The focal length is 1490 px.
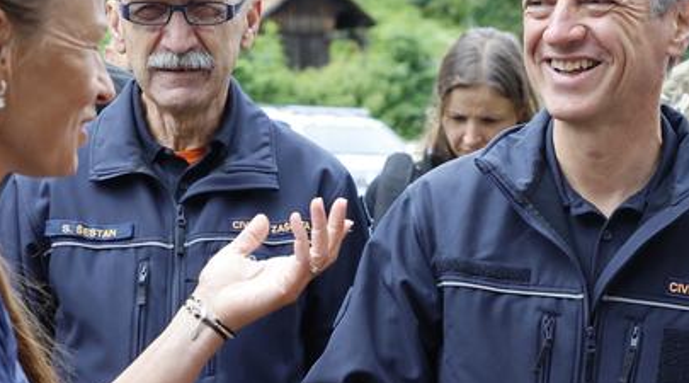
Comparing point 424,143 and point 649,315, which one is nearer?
point 649,315

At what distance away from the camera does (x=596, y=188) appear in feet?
9.35

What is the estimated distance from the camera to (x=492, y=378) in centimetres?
272

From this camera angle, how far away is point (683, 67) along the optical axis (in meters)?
4.93

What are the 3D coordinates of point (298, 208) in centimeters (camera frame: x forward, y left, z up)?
(351, 11, -4)

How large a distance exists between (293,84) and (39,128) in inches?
1316

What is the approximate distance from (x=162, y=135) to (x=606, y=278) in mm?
1298

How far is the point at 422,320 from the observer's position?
2838 millimetres

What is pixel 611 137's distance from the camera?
2.85 meters

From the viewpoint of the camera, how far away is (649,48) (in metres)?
2.86

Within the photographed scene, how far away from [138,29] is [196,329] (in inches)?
41.5

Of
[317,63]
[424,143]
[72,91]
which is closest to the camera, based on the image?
[72,91]

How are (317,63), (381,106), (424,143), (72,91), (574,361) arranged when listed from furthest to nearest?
(317,63)
(381,106)
(424,143)
(574,361)
(72,91)

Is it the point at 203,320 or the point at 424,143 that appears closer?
the point at 203,320

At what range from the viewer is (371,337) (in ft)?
9.24

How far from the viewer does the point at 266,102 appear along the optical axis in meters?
33.6

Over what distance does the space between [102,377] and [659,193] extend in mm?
1304

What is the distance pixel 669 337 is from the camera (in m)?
2.68

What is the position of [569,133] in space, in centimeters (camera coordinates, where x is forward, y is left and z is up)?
(288, -43, 11)

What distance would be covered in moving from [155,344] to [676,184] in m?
1.01

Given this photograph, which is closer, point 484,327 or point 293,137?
point 484,327

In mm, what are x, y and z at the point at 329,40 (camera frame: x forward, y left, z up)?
(42840, 443, 4299)

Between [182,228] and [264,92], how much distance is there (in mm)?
30810
